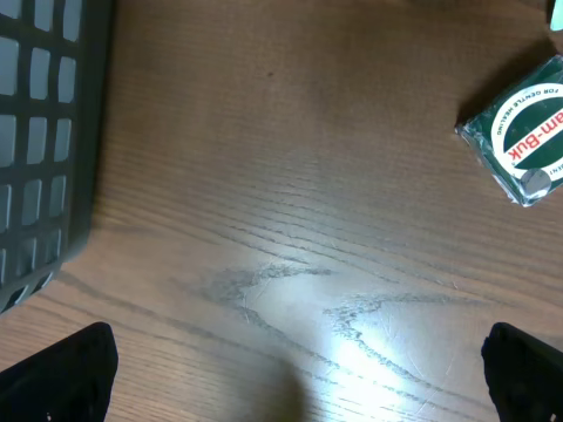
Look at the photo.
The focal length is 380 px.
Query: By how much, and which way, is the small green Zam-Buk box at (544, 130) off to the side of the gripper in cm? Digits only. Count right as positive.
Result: +14.2
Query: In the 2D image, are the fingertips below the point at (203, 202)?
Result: yes
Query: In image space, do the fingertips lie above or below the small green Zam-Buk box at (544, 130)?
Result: below
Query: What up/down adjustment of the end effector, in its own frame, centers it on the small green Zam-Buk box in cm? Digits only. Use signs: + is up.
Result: +1.9
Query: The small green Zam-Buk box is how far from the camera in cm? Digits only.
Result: 21.5
